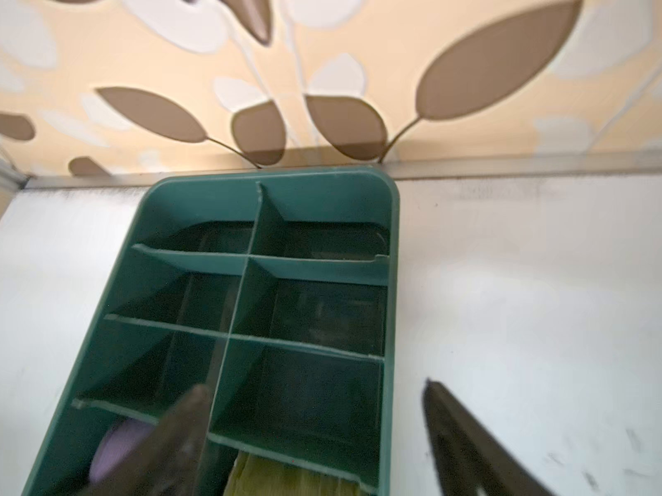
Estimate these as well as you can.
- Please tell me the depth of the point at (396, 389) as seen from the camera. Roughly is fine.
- Depth: 23 cm.
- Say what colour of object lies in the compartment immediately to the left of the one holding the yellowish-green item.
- A purple object
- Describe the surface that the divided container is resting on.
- A white, slightly marked flat surface
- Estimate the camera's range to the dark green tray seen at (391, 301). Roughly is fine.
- I'd say 18 cm.
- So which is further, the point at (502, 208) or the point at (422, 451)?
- Probably the point at (502, 208).
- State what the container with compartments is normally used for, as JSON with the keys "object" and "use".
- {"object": "divided tray", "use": "sorting and storing small items separately"}
